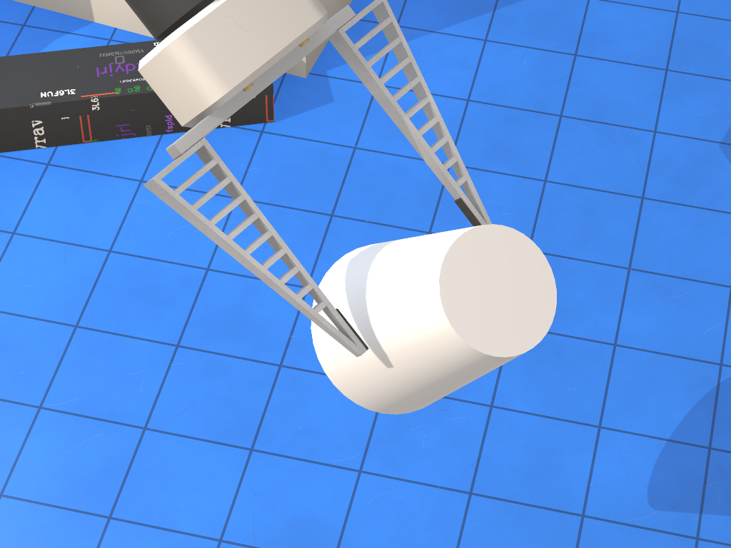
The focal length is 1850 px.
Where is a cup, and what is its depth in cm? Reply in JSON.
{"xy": [434, 313], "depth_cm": 75.4}
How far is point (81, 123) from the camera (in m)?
1.13
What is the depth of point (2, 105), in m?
1.11
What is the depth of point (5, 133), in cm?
112.2
